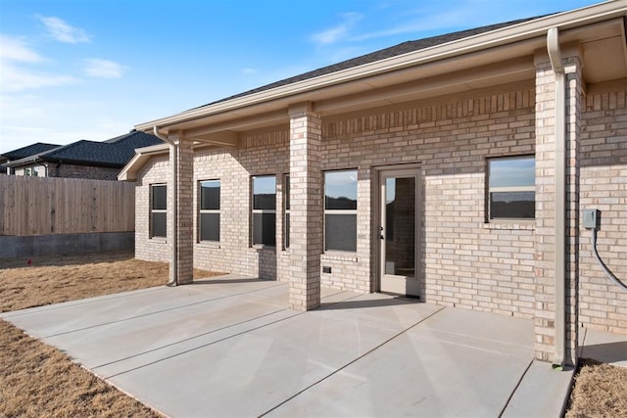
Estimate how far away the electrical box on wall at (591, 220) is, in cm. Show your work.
Endpoints: (591, 208), (591, 229)
Real size ≈ 22.2 cm
Apparent size = 229 - 208 = 21 px
Focal length ≈ 370 px
Distance from the camera = focal length · real size / apparent size = 370 · 22.2 / 21 = 391.1 cm
